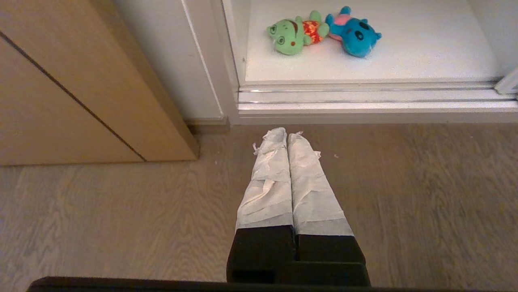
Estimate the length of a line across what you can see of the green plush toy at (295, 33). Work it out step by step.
Real span ≈ 16.7 cm
Opposite edges: (274, 43), (323, 22)
Span in pixels = √((323 − 274)² + (43 − 22)²) = 53 px
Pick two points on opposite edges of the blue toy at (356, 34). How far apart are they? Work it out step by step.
Real span ≈ 15.3 cm
Opposite edges: (336, 16), (371, 49)
Span in pixels = √((371 − 336)² + (49 − 16)²) = 48 px
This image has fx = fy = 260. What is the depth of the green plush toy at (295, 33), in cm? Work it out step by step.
Depth = focal length × real span / span in pixels = 260 × 16.7 / 53 = 81.9 cm
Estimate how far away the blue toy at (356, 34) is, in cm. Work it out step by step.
Depth = focal length × real span / span in pixels = 260 × 15.3 / 48 = 82.9 cm
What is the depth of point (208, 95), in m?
0.70
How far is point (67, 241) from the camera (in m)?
0.73
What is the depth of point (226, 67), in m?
0.61
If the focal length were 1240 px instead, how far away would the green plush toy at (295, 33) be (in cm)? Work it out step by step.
Depth = focal length × real span / span in pixels = 1240 × 16.7 / 53 = 390.7 cm
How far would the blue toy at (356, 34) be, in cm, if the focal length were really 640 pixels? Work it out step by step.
Depth = focal length × real span / span in pixels = 640 × 15.3 / 48 = 204.0 cm
